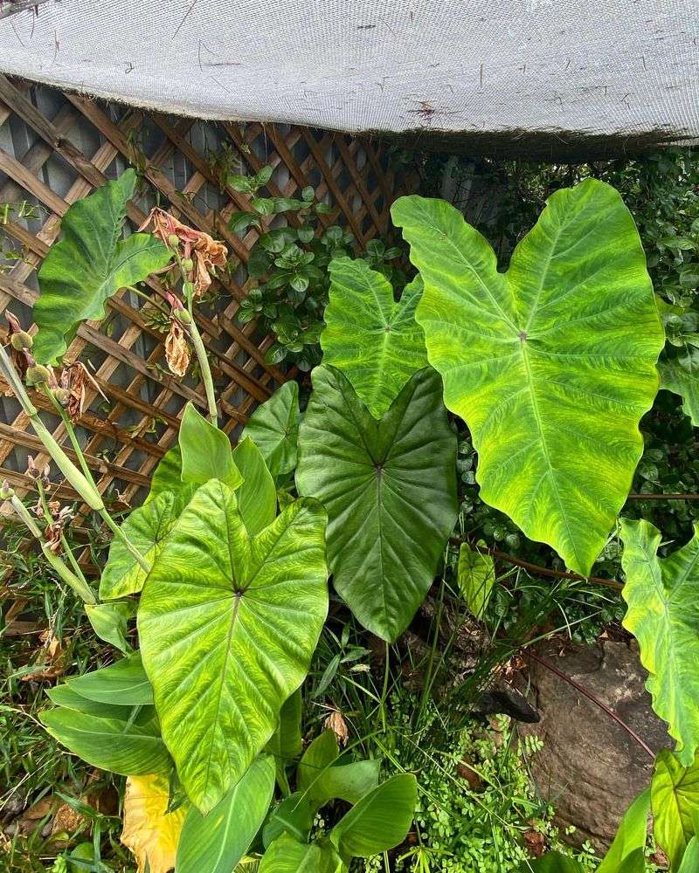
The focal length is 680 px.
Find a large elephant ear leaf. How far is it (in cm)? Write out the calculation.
Location: (545, 357)
Opposite edges: (521, 242), (587, 573)
Size in the image = √((587 − 521)² + (573 − 242)²) = 338 px
Physical size ≈ 48.4 cm
Distance = focal length × physical size / size in the image = 680 × 48.4 / 338 = 97.4 cm
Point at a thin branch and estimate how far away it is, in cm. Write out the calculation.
Location: (544, 568)
Opposite edges: (450, 540), (621, 587)
Size in the image = √((621 − 450)² + (587 − 540)²) = 177 px
Physical size ≈ 33.2 cm
Distance = focal length × physical size / size in the image = 680 × 33.2 / 177 = 127.5 cm
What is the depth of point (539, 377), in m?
0.980
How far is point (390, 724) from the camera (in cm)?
134.4
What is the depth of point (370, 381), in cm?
126.2
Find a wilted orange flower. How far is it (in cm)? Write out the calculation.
Location: (190, 247)
Opposite edges: (151, 209), (214, 271)
Size in the image = √((214 − 151)² + (271 − 209)²) = 88 px
Physical size ≈ 12.5 cm
Distance = focal length × physical size / size in the image = 680 × 12.5 / 88 = 96.6 cm
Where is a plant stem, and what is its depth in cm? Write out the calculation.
Location: (94, 485)
Opposite edges: (47, 388), (145, 571)
Size in the image = √((145 − 47)² + (571 − 388)²) = 208 px
Physical size ≈ 28.2 cm
Distance = focal length × physical size / size in the image = 680 × 28.2 / 208 = 92.2 cm
